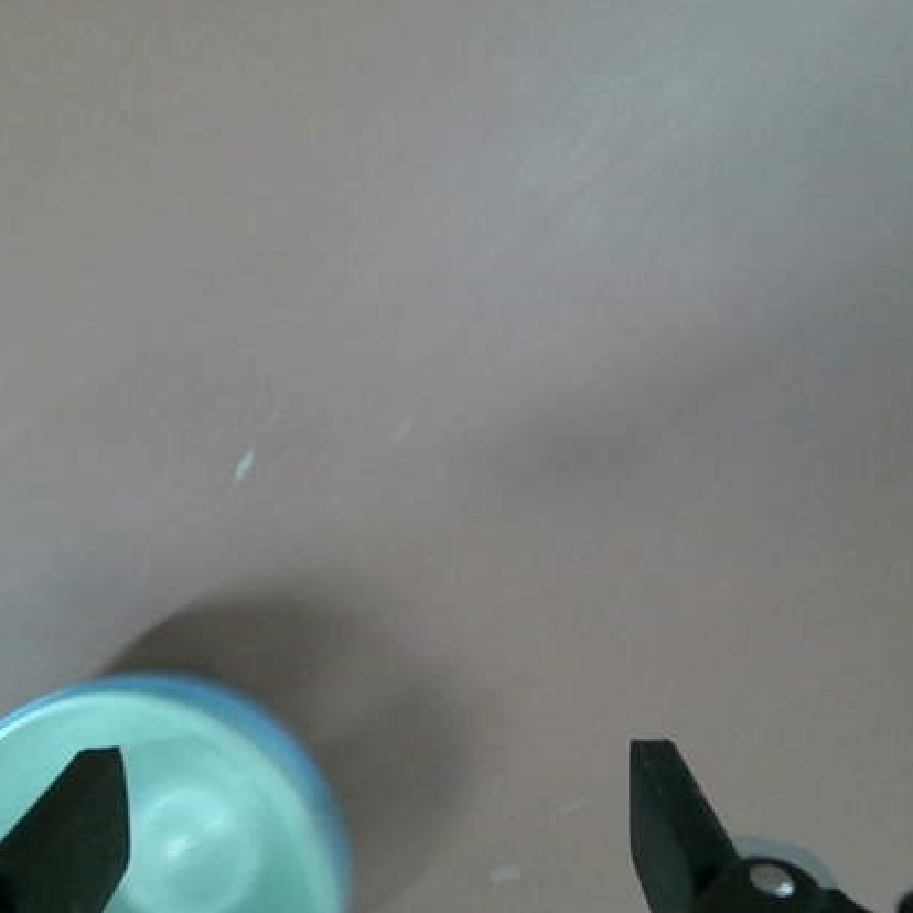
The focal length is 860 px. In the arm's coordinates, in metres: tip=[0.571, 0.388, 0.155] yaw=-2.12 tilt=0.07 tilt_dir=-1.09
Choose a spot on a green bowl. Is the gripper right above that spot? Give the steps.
Green bowl: at (239, 876)
Where the gripper would land: (389, 590)
Error right in the image ≈ -0.054 m
Error up in the image ≈ -0.094 m
Image right, in the arm's axes = (cos(yaw), sin(yaw)) = (cos(-2.12), sin(-2.12)) = (-0.522, -0.853)
Image up, in the arm's axes = (-sin(yaw), cos(yaw)) = (0.853, -0.522)
Move = error right × image right + error up × image up = -0.054 × (-0.522, -0.853) + (-0.094) × (0.853, -0.522) = (-0.052, 0.095) m
Goal = tip + move = (0.571, 0.388) + (-0.052, 0.095) = (0.519, 0.483) m
Distance to move = √((-0.052)² + 0.095²) = 0.108 m
Lined up (within 0.02 m)? 0.108 ≥ 0.02, so no
